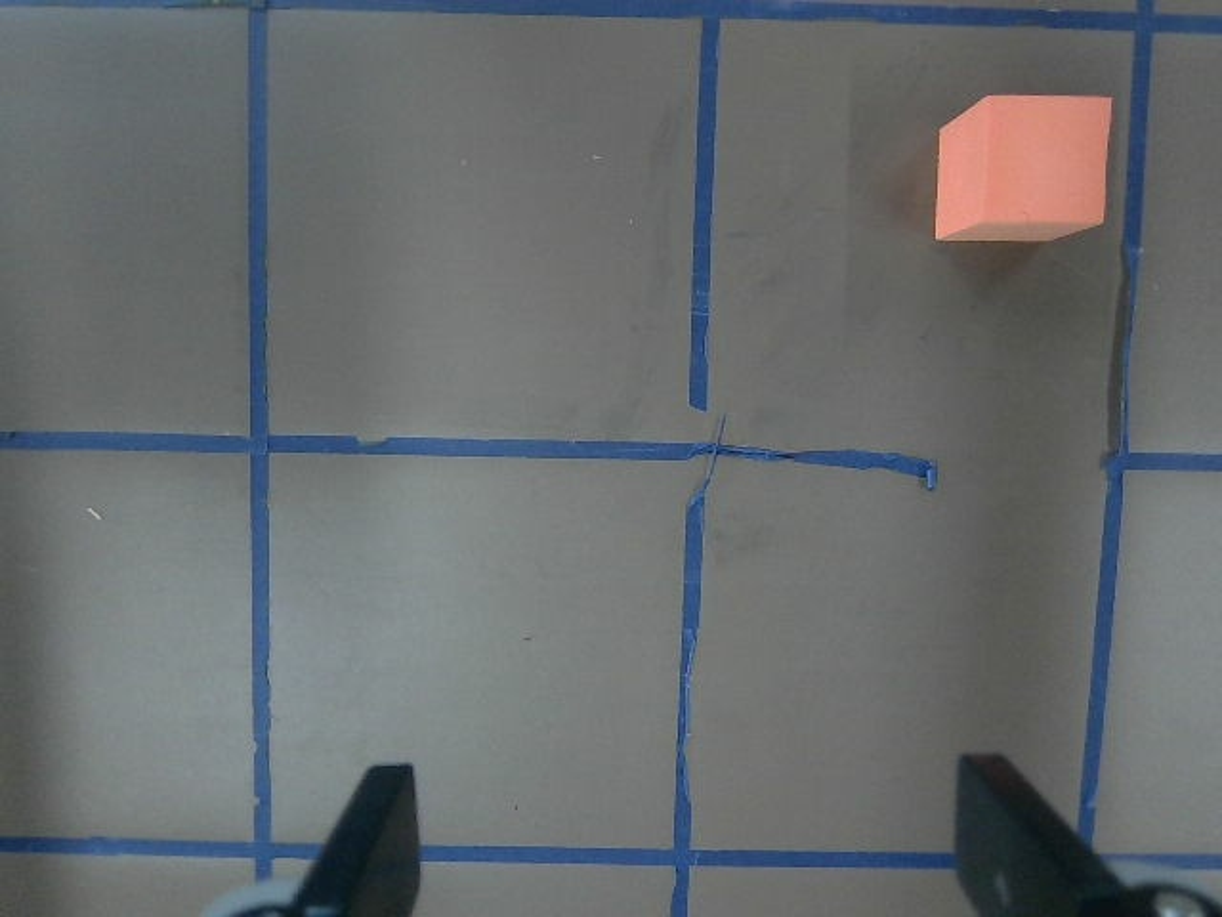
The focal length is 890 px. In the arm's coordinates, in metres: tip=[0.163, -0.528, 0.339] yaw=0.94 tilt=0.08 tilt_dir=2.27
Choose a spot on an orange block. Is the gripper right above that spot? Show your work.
Orange block: pixel (1020, 157)
Spot straight below the gripper: (631, 547)
Offset right in the image ≈ 0.190 m
Offset up in the image ≈ 0.193 m
Image right, in the arm's axes = (cos(yaw), sin(yaw)) = (cos(0.94), sin(0.94)) = (0.590, 0.808)
Image up, in the arm's axes = (-sin(yaw), cos(yaw)) = (-0.808, 0.590)
Move = offset right · image right + offset up · image up = 0.190 · (0.590, 0.808) + 0.193 · (-0.808, 0.590) = (-0.044, 0.267) m
New position = tip + move = (0.163, -0.528) + (-0.044, 0.267) = (0.119, -0.261) m
Length of the move = √((-0.044)² + 0.267²) = 0.271 m
Lined up (within 0.02 m)? 0.271 ≥ 0.02, so no
